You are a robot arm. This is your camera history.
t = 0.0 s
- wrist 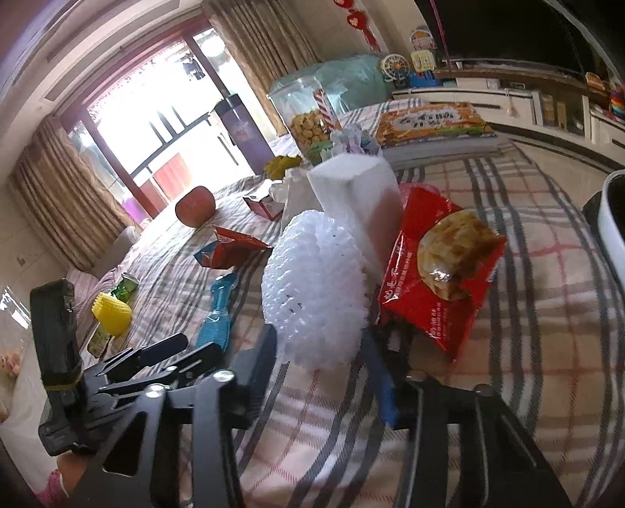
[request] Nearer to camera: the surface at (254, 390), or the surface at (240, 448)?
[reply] surface at (254, 390)
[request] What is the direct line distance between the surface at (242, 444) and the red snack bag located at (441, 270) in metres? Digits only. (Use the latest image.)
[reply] 0.158
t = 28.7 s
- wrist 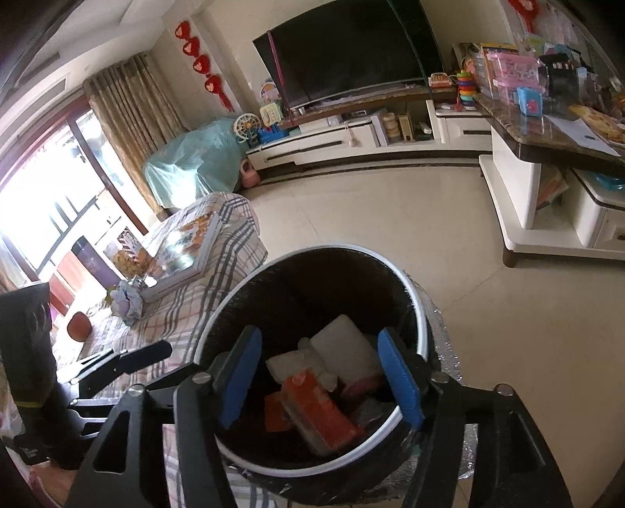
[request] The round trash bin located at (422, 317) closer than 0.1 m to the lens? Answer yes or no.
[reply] No.
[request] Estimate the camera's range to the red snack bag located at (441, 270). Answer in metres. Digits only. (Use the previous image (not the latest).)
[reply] 0.103
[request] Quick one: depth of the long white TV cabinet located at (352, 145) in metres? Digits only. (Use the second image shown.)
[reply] 1.425
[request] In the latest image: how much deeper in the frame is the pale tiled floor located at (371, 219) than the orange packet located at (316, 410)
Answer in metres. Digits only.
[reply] 0.912
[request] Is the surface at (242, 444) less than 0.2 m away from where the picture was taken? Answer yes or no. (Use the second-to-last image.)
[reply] Yes.
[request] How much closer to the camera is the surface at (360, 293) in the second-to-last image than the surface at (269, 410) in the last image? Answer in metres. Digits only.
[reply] 0.103
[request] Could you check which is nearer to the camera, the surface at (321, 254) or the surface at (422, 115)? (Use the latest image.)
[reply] surface at (321, 254)
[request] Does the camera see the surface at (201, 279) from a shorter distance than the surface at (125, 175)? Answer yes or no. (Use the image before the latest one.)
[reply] Yes.
